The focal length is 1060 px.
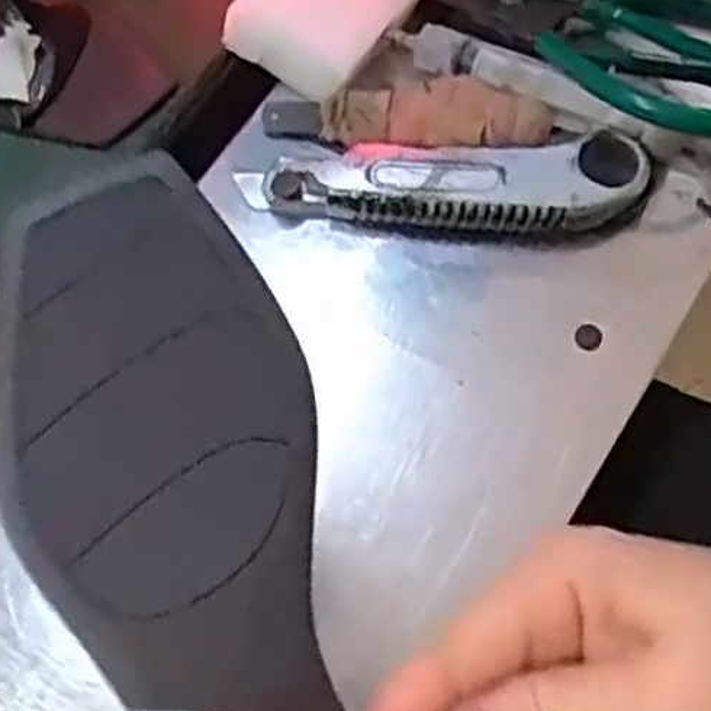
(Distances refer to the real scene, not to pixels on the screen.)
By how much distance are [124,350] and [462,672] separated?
117 mm

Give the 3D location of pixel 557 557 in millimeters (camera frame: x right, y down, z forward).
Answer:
(52, 52, 270)

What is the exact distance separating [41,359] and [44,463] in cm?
2.6

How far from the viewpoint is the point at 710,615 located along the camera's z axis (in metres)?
0.256

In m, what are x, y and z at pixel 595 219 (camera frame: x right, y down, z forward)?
(0.096, -0.054, 0.422)

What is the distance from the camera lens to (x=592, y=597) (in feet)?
0.870

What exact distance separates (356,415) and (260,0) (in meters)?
0.186

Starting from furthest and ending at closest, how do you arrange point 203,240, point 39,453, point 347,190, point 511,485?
point 347,190 > point 511,485 > point 203,240 > point 39,453

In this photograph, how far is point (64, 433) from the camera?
255 mm

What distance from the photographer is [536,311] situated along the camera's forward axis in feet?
1.372

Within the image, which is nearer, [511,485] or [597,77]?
[511,485]

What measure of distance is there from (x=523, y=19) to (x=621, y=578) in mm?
288

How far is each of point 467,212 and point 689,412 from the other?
161mm

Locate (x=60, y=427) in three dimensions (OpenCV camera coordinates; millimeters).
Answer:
(-72, 17, 255)

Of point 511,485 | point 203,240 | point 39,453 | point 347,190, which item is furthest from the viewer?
point 347,190

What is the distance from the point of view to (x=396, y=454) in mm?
391

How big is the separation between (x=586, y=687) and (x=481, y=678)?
0.085ft

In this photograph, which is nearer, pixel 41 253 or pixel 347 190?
pixel 41 253

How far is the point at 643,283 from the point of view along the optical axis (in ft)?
1.400

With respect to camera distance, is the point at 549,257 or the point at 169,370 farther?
the point at 549,257

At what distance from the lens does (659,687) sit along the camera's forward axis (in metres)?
0.250

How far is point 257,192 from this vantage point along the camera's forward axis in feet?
1.437

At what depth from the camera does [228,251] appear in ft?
0.923
